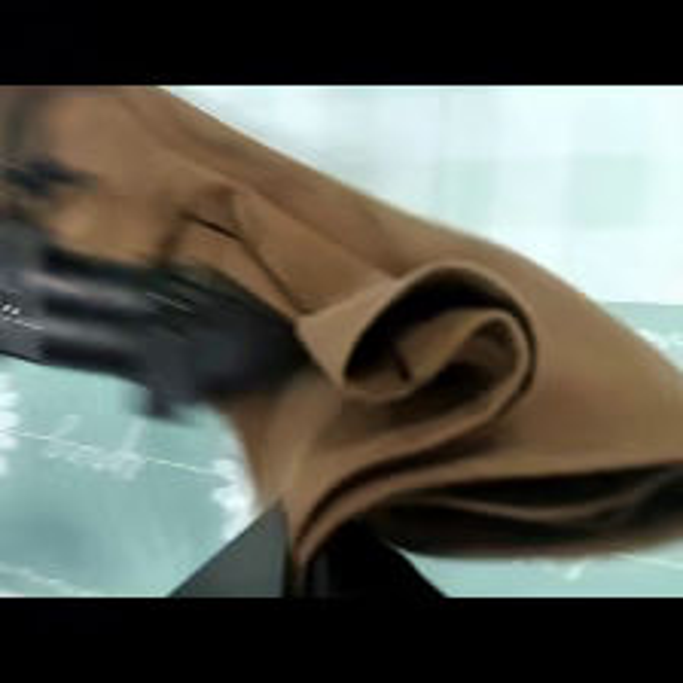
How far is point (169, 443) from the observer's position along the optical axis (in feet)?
1.708

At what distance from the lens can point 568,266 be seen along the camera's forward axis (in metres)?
0.396

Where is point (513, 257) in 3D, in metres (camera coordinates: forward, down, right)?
(0.406, -0.071, 0.126)

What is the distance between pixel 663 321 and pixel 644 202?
6.5 cm

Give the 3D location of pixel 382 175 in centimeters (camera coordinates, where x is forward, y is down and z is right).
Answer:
(44.6, -13.0, 5.5)

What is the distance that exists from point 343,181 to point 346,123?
38 mm

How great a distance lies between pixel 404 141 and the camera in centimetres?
44.0

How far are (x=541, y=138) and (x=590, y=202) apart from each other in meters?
0.048

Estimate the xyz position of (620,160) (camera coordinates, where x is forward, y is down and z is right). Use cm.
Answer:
(38.5, -12.0, 17.8)

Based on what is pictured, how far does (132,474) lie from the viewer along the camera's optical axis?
536 millimetres

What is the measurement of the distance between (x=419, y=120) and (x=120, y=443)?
1.044ft

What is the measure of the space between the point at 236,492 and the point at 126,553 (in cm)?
11.4

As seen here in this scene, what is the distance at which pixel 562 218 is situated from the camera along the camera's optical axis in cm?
39.7

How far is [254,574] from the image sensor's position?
0.141 meters

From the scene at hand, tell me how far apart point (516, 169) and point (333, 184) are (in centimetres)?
11.5

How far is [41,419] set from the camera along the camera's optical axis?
578 millimetres

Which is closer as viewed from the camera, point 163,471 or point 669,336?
point 669,336

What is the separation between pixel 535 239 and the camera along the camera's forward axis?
1.322 ft

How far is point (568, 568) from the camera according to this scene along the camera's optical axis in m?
0.399

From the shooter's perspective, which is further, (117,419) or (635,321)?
(117,419)
